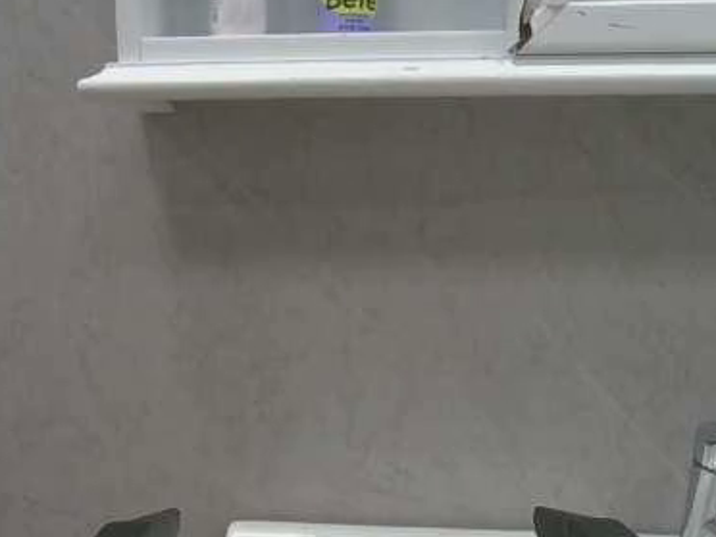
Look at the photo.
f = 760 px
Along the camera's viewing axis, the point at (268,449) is 669 millimeters out.
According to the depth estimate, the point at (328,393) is 660 millimeters from the camera.
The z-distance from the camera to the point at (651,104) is 623 millimeters.
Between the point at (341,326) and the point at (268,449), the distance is 132 millimeters.
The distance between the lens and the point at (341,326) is 653 millimeters.
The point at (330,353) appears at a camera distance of 656 millimeters.
